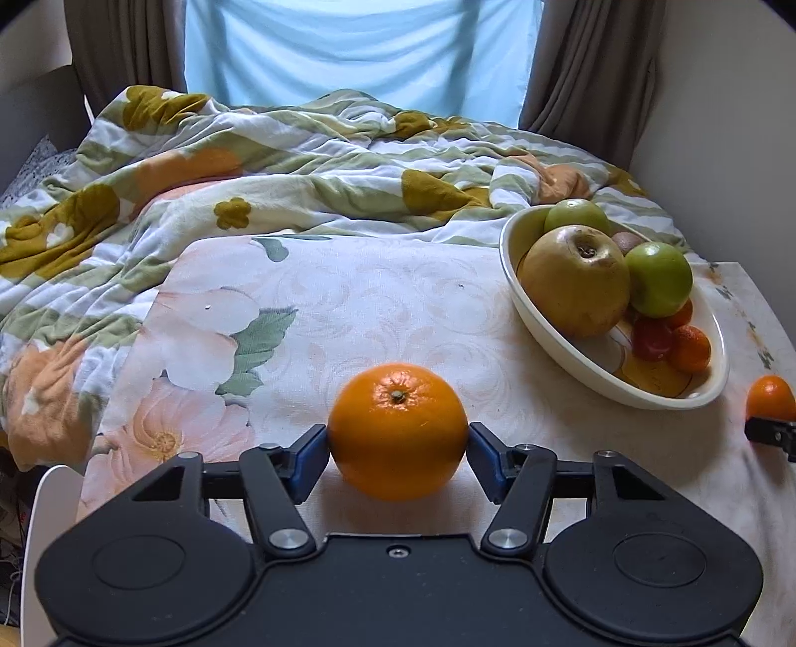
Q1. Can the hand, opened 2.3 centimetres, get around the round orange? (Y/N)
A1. N

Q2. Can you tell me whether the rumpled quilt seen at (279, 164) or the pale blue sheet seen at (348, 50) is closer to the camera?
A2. the rumpled quilt

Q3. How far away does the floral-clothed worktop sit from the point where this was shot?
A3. 22.9 centimetres

